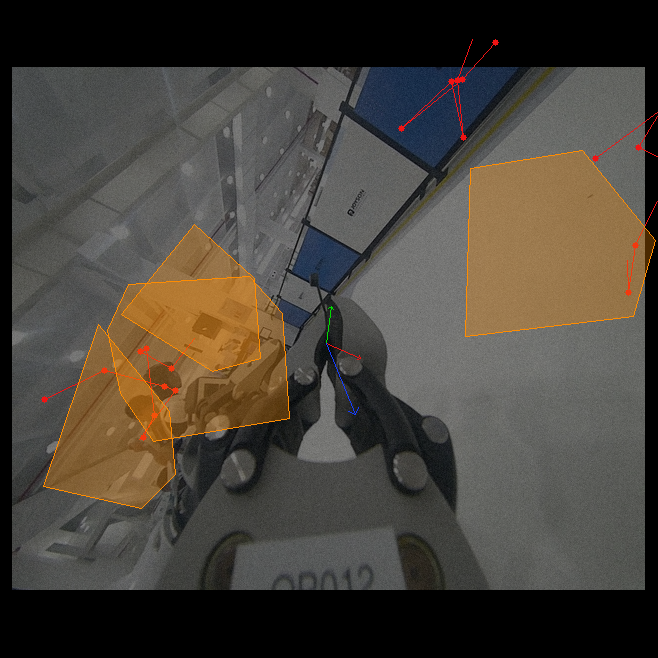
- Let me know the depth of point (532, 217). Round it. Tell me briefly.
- Roughly 22 cm.
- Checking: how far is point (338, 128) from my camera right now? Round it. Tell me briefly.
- The camera is 207 cm from point (338, 128).
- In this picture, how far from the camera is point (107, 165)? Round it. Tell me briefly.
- It's about 372 cm away.
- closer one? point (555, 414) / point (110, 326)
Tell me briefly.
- point (555, 414)
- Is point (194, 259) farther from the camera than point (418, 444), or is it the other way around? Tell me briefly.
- It would be point (194, 259).
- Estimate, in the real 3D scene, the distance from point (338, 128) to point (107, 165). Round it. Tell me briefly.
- Straight line: 434 cm.
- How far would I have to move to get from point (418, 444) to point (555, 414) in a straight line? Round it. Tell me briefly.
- Roughly 13 cm in a straight line.
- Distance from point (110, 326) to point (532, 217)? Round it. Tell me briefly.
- About 633 cm, straight-line.
